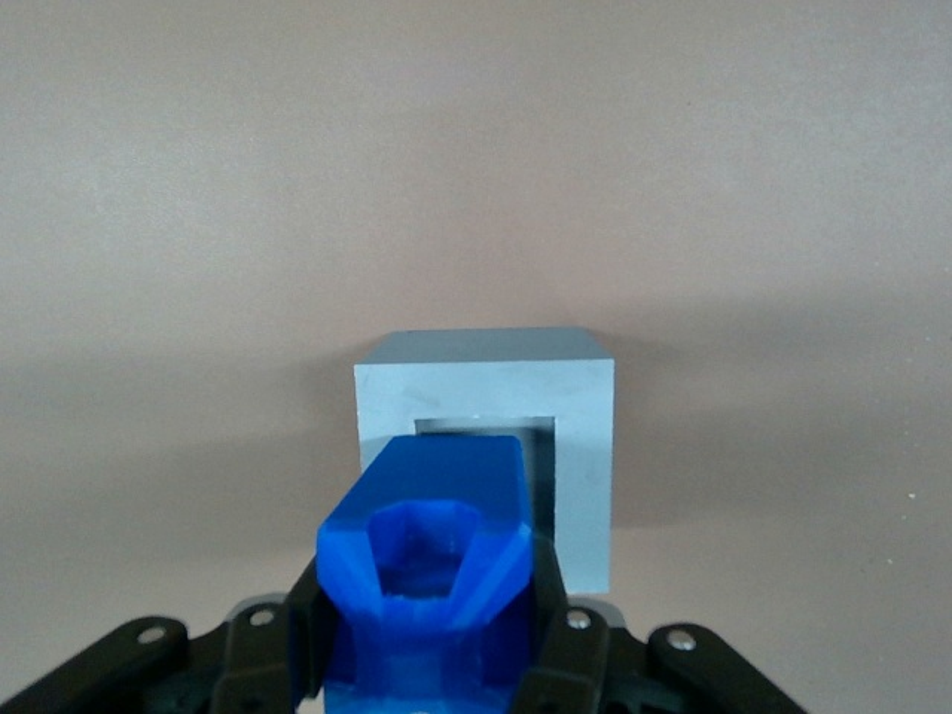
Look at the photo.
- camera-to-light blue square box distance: 19.7 cm
